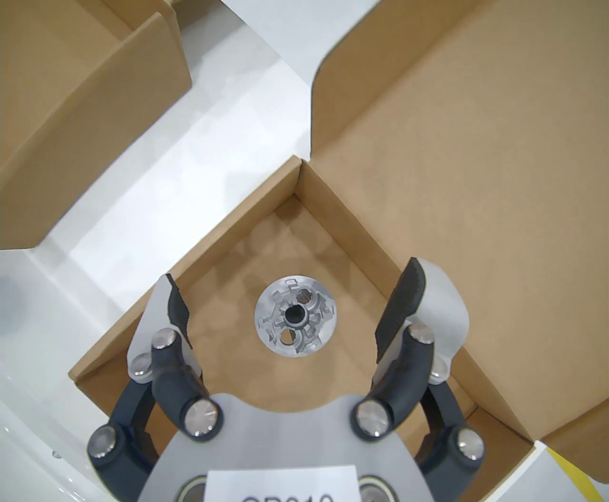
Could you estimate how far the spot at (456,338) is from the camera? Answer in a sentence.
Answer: In this image, the depth of the spot at (456,338) is roughly 8.1 cm.
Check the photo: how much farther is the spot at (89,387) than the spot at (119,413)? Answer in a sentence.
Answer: Depth-wise, the spot at (89,387) exceeds the spot at (119,413) by 6.9 cm.
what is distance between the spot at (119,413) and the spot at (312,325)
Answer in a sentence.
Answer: The segment joining the spot at (119,413) and the spot at (312,325) has a length of 11.0 cm.
